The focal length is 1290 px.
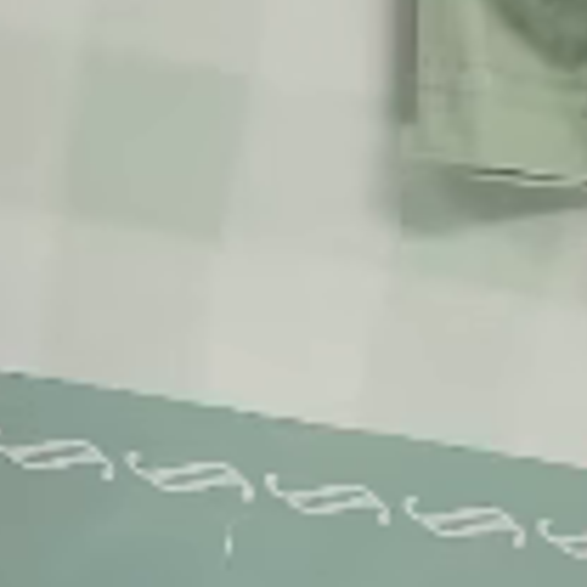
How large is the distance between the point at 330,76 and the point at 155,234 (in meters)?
0.056

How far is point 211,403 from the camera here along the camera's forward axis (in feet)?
1.053

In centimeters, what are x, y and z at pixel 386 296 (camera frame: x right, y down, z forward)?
(2.3, 0.1, 32.1)

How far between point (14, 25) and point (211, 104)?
4.9cm

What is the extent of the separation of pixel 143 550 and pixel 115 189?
0.091 meters

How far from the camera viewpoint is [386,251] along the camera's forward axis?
31.9cm

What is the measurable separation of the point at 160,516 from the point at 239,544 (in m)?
0.022

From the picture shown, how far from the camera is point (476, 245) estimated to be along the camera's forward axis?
1.054ft

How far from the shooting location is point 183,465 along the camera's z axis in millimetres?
323

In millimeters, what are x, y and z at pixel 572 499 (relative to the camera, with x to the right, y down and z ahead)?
(71, 53, 331)

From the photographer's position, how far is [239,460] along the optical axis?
32.3 cm

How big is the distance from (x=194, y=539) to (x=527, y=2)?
153 mm

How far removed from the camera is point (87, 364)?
31.7 centimetres

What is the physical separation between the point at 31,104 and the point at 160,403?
7.8cm

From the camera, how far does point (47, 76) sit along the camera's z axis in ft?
1.003

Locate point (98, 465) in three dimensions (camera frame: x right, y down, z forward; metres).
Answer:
(-0.049, 0.043, 0.321)

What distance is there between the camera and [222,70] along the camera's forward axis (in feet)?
1.016

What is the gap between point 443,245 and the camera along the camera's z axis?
0.320 m
